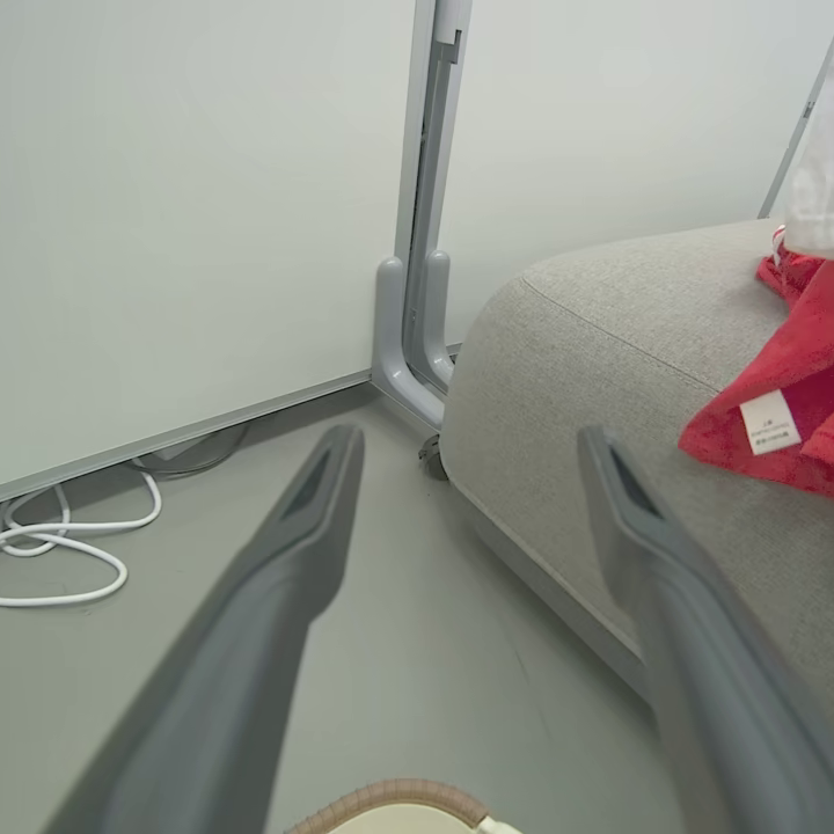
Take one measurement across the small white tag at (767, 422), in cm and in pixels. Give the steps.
Actual size: about 3.2 cm
Endpoints: (758, 397), (778, 450)
Size in pixels = sqrt((778 - 758)^2 + (450 - 397)^2) = 57 px
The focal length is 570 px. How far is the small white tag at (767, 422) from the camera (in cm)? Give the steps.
Distance from the camera = focal length * actual size / size in pixels = 570 * 3.2 / 57 = 32.0 cm
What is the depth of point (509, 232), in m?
0.85
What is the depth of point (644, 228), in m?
1.10
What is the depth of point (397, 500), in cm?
71.1
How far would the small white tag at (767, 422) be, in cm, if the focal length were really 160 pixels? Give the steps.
Distance from the camera = focal length * actual size / size in pixels = 160 * 3.2 / 57 = 9.0 cm
